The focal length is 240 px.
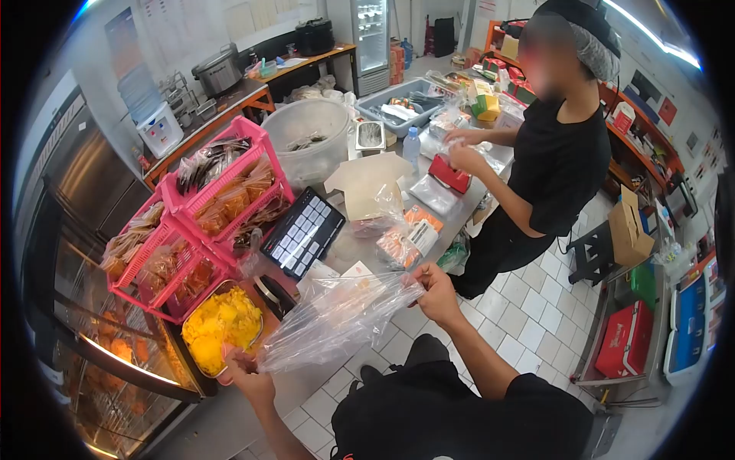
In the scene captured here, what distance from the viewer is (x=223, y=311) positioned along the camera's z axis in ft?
1.73

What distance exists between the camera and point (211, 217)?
1.688 ft

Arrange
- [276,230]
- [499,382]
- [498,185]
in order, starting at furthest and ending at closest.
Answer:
[276,230] → [498,185] → [499,382]

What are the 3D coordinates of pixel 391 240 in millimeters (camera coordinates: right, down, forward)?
(50, 43, 644)

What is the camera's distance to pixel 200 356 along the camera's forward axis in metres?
0.47

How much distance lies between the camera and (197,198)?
417 mm

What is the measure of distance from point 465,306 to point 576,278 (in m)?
1.09

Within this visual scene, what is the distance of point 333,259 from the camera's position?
70.5 cm

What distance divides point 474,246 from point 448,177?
480 mm

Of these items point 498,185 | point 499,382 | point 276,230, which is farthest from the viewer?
point 276,230

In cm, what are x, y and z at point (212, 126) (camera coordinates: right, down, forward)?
(-119.9, -73.0, 134.4)

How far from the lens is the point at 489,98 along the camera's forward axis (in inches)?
40.06

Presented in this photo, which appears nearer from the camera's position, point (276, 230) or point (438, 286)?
point (438, 286)

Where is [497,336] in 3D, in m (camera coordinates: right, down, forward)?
(0.805, 0.721, 1.255)

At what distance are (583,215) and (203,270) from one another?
3026mm

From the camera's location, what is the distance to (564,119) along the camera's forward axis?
39.4 cm

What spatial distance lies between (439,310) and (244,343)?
0.50 m

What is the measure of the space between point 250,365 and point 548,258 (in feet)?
6.75

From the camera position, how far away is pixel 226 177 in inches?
18.08

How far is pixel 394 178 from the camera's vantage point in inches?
29.88

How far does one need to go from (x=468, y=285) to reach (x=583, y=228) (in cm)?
175.5
